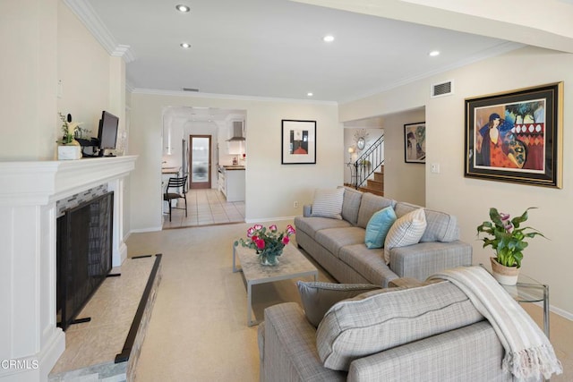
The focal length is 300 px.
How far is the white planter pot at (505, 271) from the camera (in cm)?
190.1
